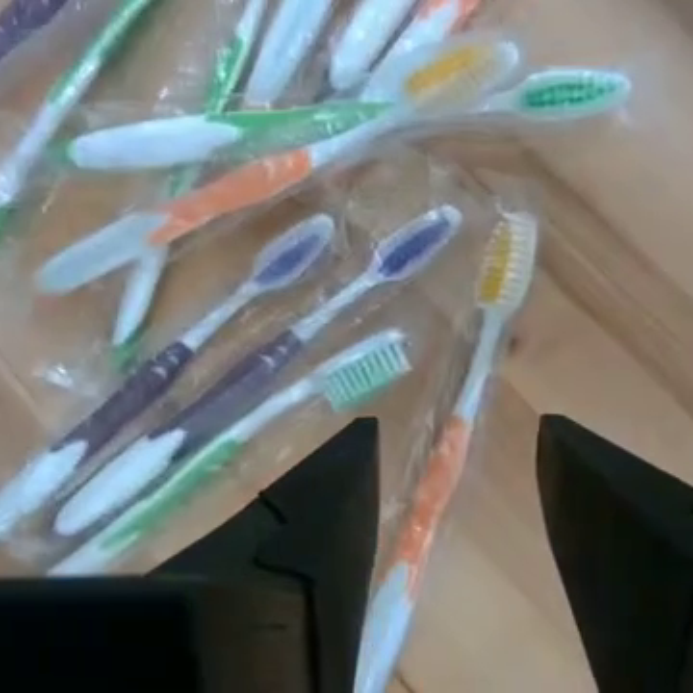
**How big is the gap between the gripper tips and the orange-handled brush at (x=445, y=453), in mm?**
94 mm

